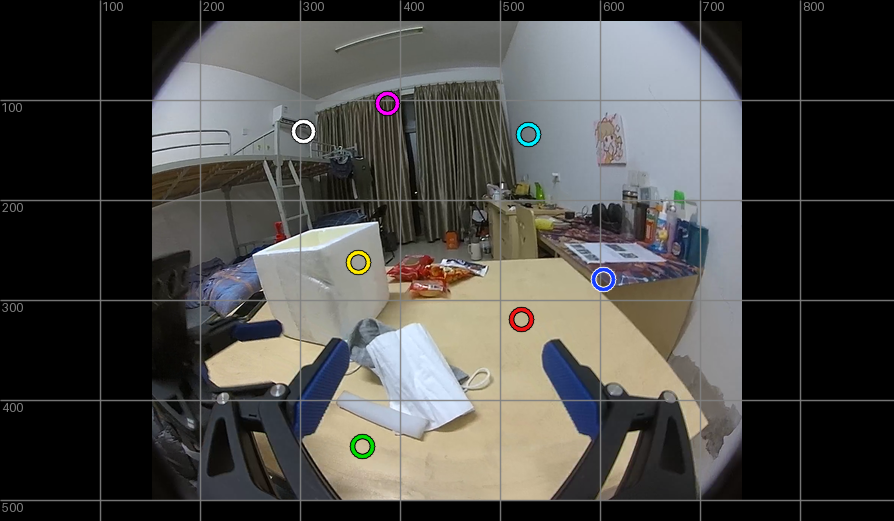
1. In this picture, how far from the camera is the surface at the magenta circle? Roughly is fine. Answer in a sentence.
The photo places the surface at the magenta circle at a depth of 315cm.
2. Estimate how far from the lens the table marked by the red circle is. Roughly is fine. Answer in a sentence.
The depth of the table marked by the red circle is 36cm.
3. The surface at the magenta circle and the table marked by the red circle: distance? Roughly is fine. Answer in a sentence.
From the surface at the magenta circle to the table marked by the red circle it is 408cm.
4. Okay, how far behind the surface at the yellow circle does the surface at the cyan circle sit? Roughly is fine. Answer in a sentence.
The difference in camera distance, the surface at the cyan circle minus the surface at the yellow circle, is 211cm.
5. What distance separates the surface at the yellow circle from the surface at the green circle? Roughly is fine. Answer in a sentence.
Measured point to point, the surface at the yellow circle and the surface at the green circle are 26cm apart.
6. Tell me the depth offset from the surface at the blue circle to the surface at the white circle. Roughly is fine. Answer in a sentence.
Relative to the surface at the blue circle, the surface at the white circle is further back by 249cm.
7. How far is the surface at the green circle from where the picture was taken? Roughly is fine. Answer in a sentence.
The surface at the green circle has a depth from the camera of 16cm.
